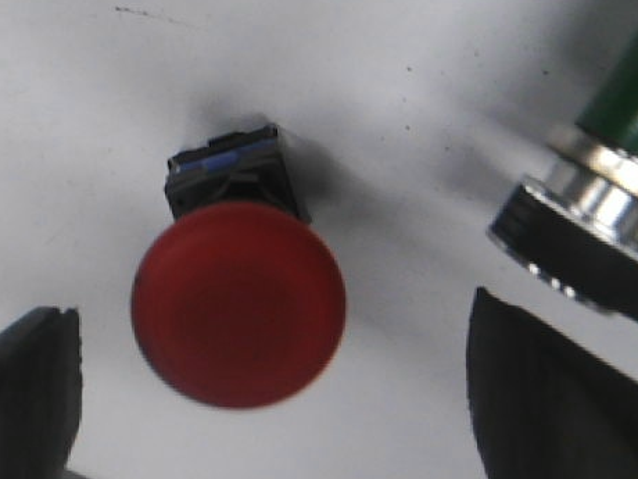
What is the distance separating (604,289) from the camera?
0.128 meters

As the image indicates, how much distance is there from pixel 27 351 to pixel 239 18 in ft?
0.367

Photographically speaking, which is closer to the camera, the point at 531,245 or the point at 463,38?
the point at 531,245

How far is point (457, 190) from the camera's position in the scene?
19.6cm

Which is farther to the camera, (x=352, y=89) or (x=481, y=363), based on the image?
(x=352, y=89)

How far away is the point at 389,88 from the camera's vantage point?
185mm

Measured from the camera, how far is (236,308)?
120 mm

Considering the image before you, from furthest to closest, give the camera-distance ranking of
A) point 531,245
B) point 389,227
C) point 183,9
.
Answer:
point 389,227
point 183,9
point 531,245

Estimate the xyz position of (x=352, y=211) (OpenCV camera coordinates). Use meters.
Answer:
(0.010, -0.008, 0.196)

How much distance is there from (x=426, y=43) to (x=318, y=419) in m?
0.117

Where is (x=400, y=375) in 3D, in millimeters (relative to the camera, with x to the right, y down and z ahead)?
(25, 41, 214)

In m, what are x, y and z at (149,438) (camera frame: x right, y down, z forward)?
(-0.053, 0.062, 0.214)

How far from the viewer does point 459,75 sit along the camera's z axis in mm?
185

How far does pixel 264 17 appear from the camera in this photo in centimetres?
17.6

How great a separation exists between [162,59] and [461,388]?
13.3 centimetres

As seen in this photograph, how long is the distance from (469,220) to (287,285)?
95mm

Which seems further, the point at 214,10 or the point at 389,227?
the point at 389,227

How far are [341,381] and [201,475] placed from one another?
54 millimetres

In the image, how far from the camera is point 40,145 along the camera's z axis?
0.597 ft

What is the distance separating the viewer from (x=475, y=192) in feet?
0.644

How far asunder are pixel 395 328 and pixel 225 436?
2.49 inches

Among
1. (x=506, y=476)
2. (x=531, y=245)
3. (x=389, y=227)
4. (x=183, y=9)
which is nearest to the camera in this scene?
(x=506, y=476)

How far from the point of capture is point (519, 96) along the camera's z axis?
0.188 meters
